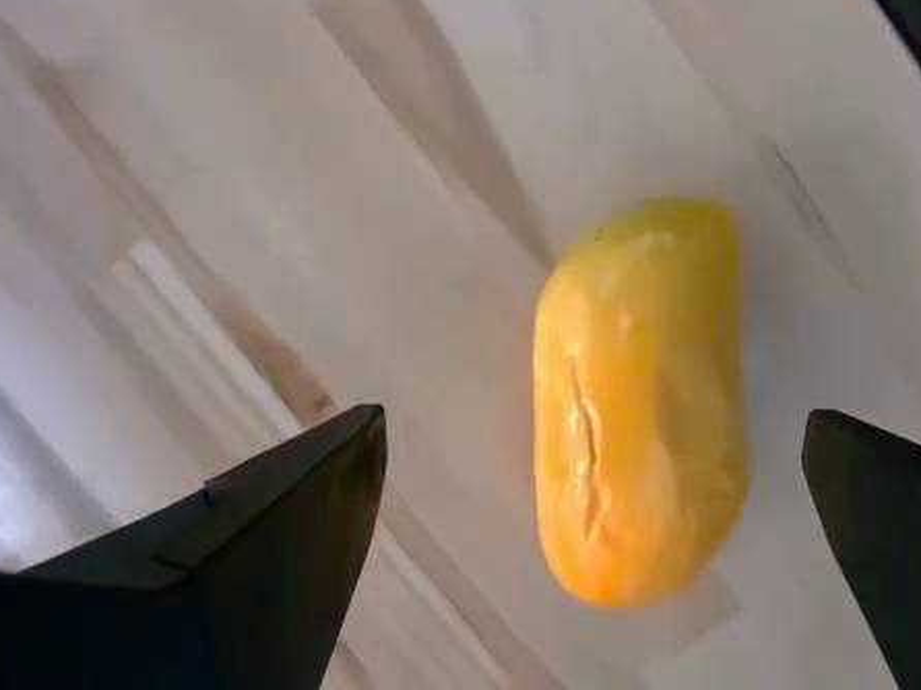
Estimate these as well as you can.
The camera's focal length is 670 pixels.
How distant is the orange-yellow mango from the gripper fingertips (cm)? approximately 5.6 cm
